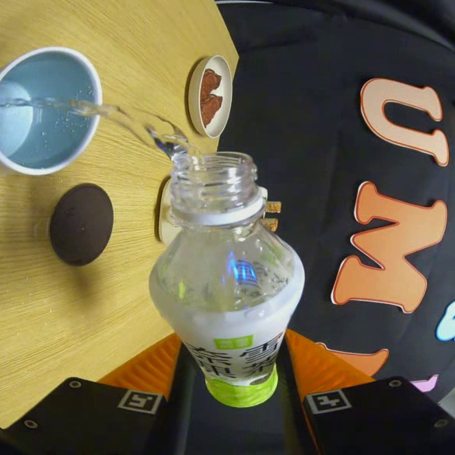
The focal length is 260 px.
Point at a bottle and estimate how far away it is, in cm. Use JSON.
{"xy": [225, 281], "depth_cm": 8.2}
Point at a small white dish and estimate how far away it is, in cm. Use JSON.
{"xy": [215, 64], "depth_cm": 45.0}
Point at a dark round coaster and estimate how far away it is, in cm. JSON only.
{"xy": [80, 229], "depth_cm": 25.2}
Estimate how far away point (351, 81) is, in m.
0.561
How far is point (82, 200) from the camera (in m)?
0.248
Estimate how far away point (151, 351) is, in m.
0.113
